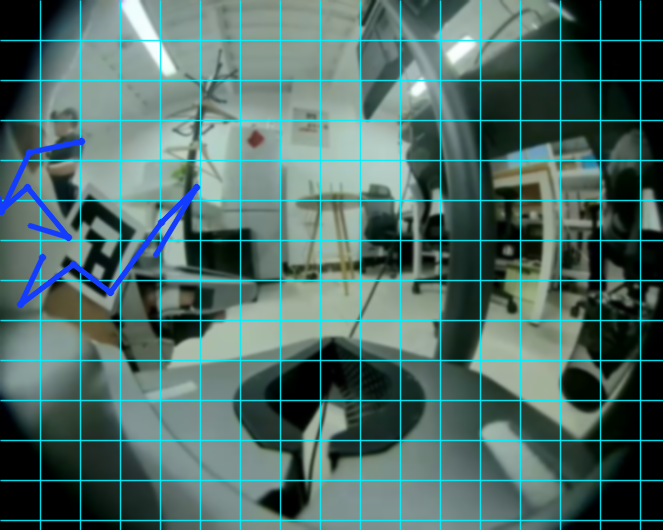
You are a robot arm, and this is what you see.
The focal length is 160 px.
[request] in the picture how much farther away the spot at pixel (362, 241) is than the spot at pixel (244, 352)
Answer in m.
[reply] 1.61
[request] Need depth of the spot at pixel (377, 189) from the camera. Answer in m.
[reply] 1.94
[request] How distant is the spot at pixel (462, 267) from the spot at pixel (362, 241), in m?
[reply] 1.99
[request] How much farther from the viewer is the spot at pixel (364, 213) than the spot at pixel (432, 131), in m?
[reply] 1.32
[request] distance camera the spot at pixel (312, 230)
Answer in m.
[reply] 1.77
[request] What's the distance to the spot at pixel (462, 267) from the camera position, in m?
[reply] 0.13
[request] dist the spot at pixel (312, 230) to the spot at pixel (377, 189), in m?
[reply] 1.04
